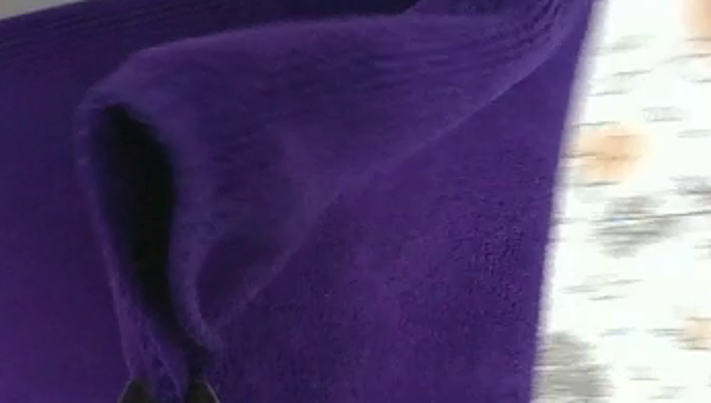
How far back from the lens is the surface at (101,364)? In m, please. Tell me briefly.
0.215 meters.

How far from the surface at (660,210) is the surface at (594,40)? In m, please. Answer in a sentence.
It comes to 0.053 meters.

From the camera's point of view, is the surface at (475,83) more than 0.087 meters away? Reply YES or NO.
YES

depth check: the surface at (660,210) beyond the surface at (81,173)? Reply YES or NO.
YES

